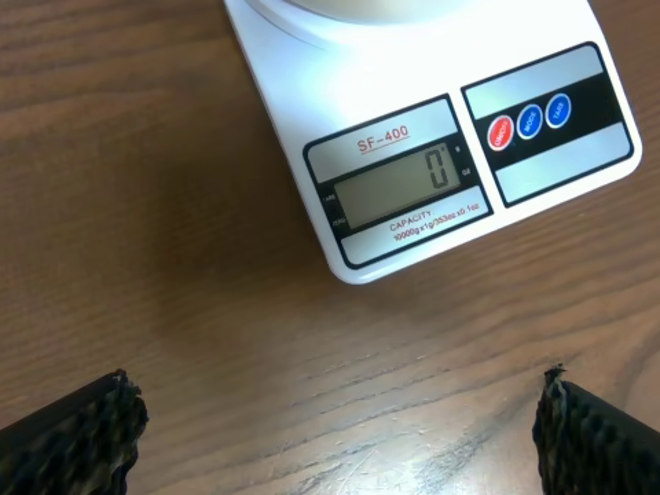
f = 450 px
So is point x=283, y=266 further from the camera than 340 mm, would you say? True or false? false
the depth at point x=267, y=356? about 193 mm
Estimate the distance between the camera and point x=289, y=228. about 200 mm
I want to know how far point x=88, y=255 is from the camera. about 196 mm
depth from camera for point x=286, y=250 about 199 mm
Please report the distance between the lens and point x=252, y=150. about 204 mm
Determine the distance from point x=282, y=312 to point x=267, y=356. about 20 mm
What's the length of the vector from point x=252, y=150 to point x=286, y=250? about 49 mm
